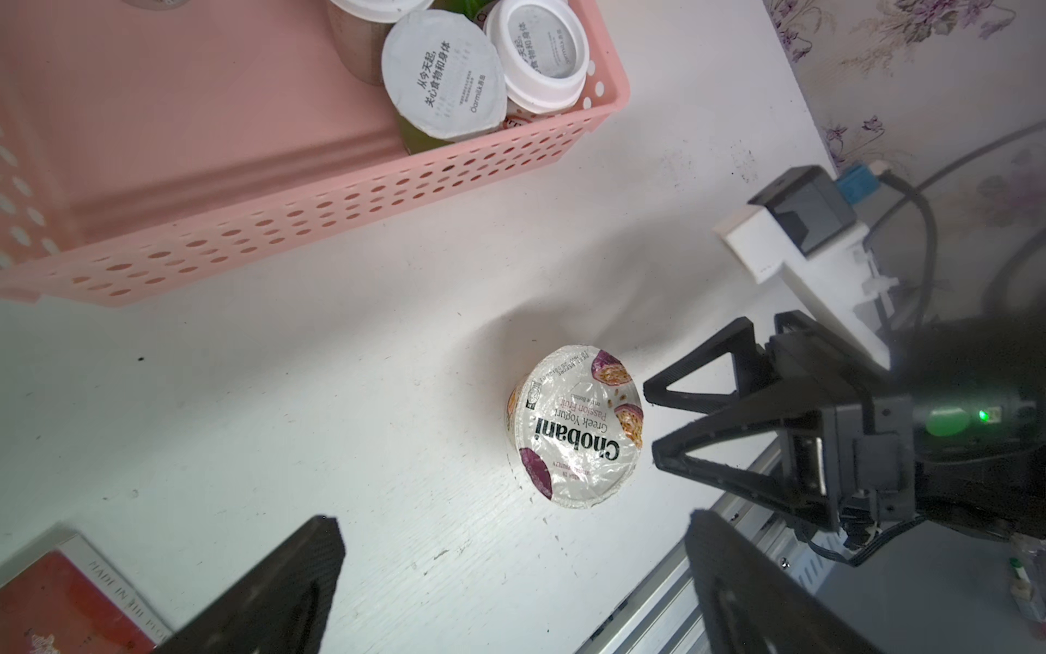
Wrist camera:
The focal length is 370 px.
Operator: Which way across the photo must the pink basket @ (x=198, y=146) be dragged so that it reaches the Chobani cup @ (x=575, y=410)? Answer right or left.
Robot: Right
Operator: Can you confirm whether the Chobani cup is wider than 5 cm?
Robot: Yes
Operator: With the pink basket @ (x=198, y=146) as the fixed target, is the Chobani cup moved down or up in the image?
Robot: Up
